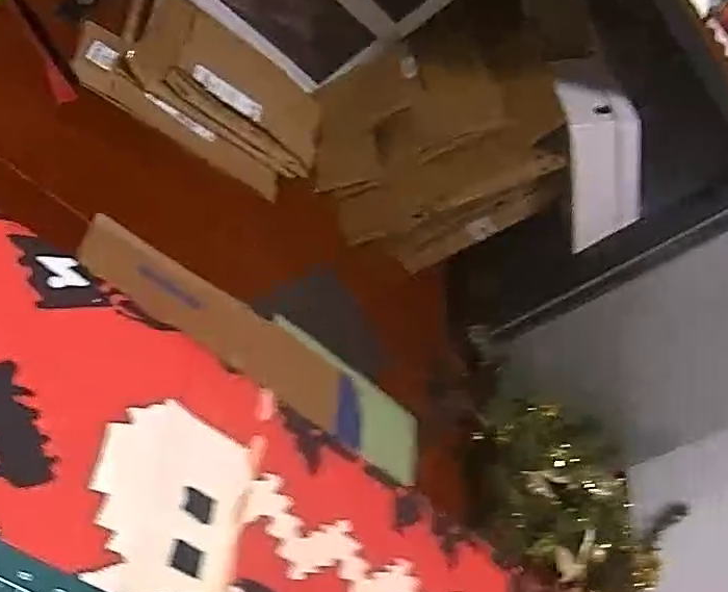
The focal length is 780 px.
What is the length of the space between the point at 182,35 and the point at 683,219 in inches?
36.05

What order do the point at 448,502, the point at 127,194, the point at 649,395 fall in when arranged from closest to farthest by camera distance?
1. the point at 127,194
2. the point at 448,502
3. the point at 649,395

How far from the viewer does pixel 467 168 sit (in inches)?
52.12

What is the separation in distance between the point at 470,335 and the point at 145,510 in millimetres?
1329

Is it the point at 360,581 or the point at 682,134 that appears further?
the point at 682,134

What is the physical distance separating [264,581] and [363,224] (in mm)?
1208

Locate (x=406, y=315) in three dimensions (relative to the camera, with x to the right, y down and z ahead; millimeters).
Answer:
(78, 35, 1440)

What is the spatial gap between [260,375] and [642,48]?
89.8cm

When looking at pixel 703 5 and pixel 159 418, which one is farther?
pixel 703 5

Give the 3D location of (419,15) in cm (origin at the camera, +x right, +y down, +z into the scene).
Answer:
(12.6, -55.0, 145.0)

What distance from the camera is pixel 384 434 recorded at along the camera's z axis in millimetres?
1177

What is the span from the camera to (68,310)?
208mm

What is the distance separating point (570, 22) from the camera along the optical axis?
1324 mm

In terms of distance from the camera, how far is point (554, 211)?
1.483 meters

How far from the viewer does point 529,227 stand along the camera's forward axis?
1526 millimetres

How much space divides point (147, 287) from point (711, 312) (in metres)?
1.028

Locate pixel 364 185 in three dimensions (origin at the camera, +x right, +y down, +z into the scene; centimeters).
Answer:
(0.5, -20.1, 140.5)

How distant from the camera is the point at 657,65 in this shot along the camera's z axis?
50.18 inches

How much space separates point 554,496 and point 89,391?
4.343 feet

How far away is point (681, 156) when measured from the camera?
129.9 centimetres

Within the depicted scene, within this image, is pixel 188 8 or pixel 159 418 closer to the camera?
pixel 159 418

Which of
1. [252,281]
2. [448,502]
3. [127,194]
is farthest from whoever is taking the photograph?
[448,502]

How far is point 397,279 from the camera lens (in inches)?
58.50
